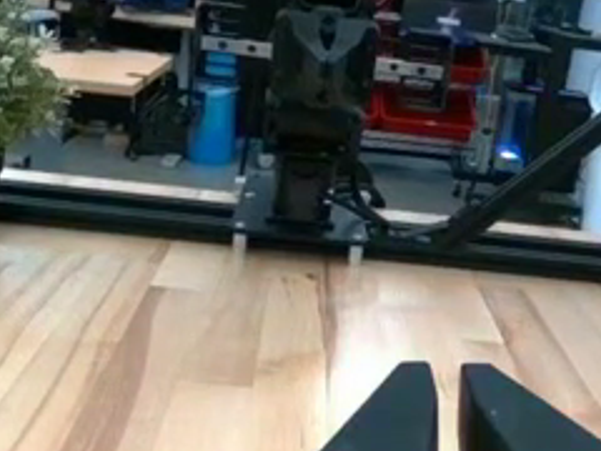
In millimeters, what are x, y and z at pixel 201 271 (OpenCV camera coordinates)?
(-81, 40, 691)

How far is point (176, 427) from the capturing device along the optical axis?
45.8cm

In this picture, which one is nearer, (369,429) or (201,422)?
(369,429)

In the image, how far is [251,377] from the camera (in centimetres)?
52.2

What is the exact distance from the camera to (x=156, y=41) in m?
4.361

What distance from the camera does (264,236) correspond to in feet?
2.474

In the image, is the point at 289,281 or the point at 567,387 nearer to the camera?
the point at 567,387

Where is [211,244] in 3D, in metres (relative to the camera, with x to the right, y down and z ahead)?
(-0.080, 0.018, 0.764)

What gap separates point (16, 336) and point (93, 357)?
0.190 feet

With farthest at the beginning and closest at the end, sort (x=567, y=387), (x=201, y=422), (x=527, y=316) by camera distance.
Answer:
(x=527, y=316)
(x=567, y=387)
(x=201, y=422)

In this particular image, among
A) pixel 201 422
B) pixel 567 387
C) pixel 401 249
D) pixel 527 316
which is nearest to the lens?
pixel 201 422

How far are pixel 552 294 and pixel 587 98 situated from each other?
3.657 m

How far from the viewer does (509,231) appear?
83.7 cm

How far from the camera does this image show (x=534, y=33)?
417.1 centimetres

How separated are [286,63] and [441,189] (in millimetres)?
3821

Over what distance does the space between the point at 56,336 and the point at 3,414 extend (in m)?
0.101

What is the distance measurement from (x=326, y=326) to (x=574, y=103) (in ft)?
12.496

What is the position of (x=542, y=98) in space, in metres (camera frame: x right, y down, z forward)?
(1.255, -0.652, 4.126)

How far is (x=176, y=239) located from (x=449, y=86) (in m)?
3.896

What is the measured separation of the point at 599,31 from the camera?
13.149ft

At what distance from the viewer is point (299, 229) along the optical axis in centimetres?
76.1

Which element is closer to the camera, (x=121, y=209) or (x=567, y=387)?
(x=567, y=387)

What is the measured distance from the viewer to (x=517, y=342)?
2.010ft
